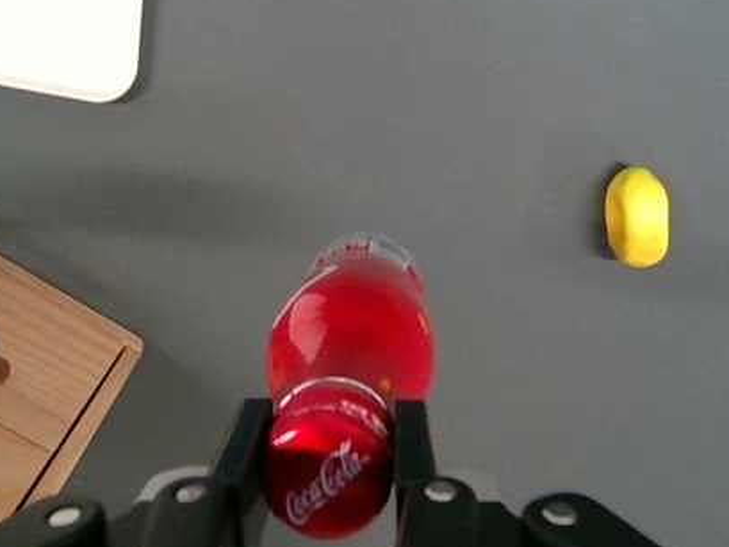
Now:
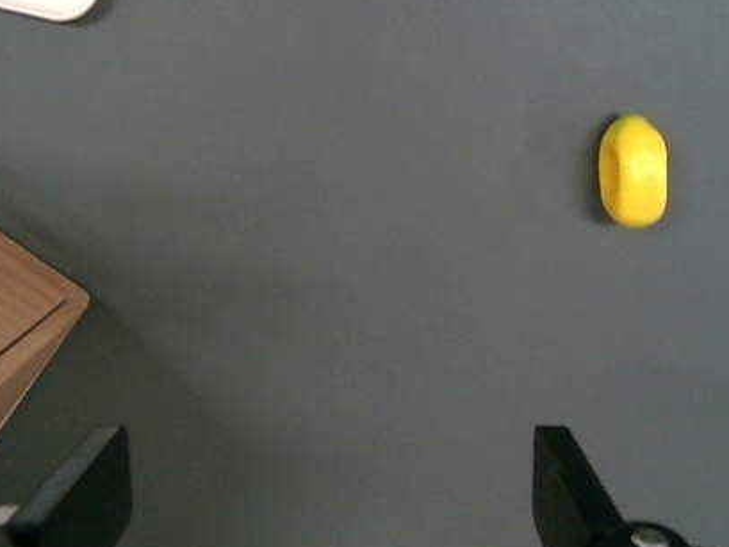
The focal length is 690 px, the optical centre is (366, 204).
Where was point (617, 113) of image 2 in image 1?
[621, 161]
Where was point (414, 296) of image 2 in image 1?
[438, 328]
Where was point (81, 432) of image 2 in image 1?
[141, 456]
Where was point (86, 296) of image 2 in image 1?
[140, 341]
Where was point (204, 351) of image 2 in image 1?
[249, 383]
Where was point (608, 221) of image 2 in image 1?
[615, 258]
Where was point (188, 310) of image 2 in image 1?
[233, 349]
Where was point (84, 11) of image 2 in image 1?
[123, 92]
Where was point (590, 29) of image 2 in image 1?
[596, 87]
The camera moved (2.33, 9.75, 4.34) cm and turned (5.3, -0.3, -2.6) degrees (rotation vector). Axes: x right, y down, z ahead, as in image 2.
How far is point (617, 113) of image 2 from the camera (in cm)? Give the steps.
Match in image 1: (621, 161)
Lens distortion: small
Corrected for the turn = (621, 161) rotated by (-5.3, 0.3, 2.6) degrees = (625, 237)
Shift in y = 237 - 113 = 124 px
Pixels from centre = 237 - 204 = 33 px
Depth = (focal length * move down - pixels from centre * move ahead) / shift = (690 * 9.75 - 33 * 4.34) / 124 = (6727.5 - 143.22) / 124 = 6584.28 / 124 = 53.1 cm
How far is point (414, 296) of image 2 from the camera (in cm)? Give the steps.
Match in image 1: (438, 328)
Lens distortion: small
Corrected for the turn = (438, 328) rotated by (-5.3, 0.3, 2.6) degrees = (436, 399)
Shift in y = 399 - 296 = 103 px
Pixels from centre = 399 - 204 = 195 px
Depth = (focal length * move down - pixels from centre * move ahead) / shift = (690 * 9.75 - 195 * 4.34) / 103 = (6727.5 - 846.3) / 103 = 5881.2 / 103 = 57.1 cm
